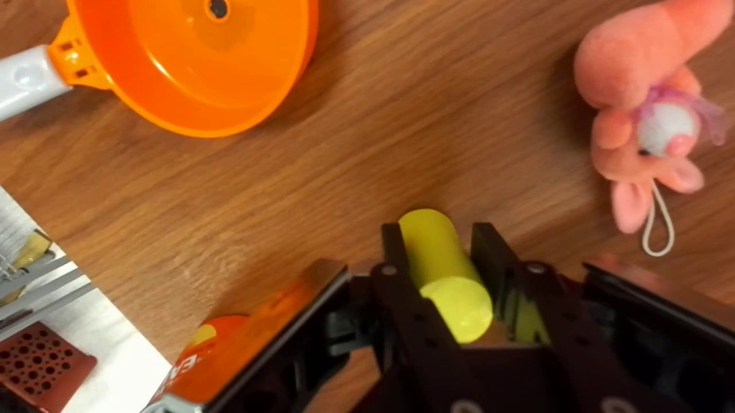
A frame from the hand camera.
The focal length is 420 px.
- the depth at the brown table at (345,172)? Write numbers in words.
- twenty centimetres
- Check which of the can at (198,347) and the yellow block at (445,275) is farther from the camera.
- the can
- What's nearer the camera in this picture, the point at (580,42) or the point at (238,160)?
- the point at (580,42)
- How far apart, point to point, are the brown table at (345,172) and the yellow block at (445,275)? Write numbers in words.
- eight centimetres
